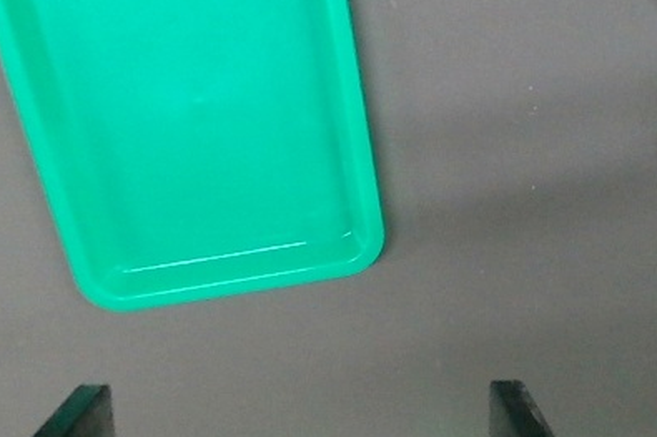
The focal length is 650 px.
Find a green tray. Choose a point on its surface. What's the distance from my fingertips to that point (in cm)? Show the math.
Where the fingertips would meet: pixel (303, 425), depth ≈ 16.4 cm
Green tray: pixel (175, 75), depth ≈ 52.1 cm
Forward = object depth - fingertip depth = 52.1 - 16.4 = 35.7 cm
Right of the fingertips ≈ -12.6 cm
Down from the fingertips ≈ -14.8 cm
Distance = sqrt(forward^2 + right^2 + down^2) = sqrt(35.7^2 + (-12.6)^2 + (-14.8)^2) = 40.6 cm
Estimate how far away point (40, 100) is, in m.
0.506
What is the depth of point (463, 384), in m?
0.622
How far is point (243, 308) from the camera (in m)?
0.590
